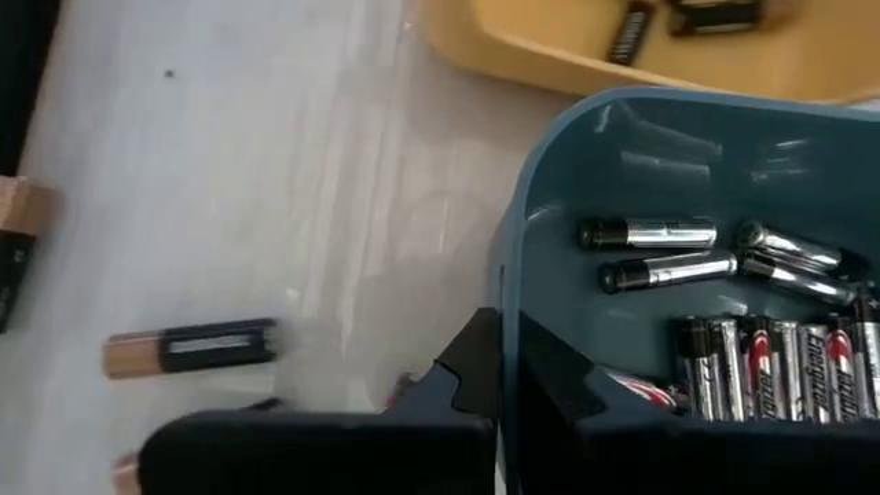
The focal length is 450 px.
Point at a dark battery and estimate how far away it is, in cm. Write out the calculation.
Position in the image: (670, 270)
Endpoints: (600, 279), (736, 260)
Span in the image = √((736 - 600)² + (279 - 260)²) = 137 px
Physical span ≈ 4.5 cm
Distance from the camera = focal length · physical span / span in the image = 450 · 4.5 / 137 = 14.8 cm
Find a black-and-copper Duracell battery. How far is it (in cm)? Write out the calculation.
Position in the image: (194, 348)
Endpoints: (103, 358), (273, 339)
Span in the image = √((273 - 103)² + (358 - 339)²) = 171 px
Physical span ≈ 4.8 cm
Distance from the camera = focal length · physical span / span in the image = 450 · 4.8 / 171 = 12.6 cm
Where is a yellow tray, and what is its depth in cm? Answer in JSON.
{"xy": [560, 29], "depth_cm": 15.3}
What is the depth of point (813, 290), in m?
0.143
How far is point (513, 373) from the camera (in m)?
0.081
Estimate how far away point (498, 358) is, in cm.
8.0
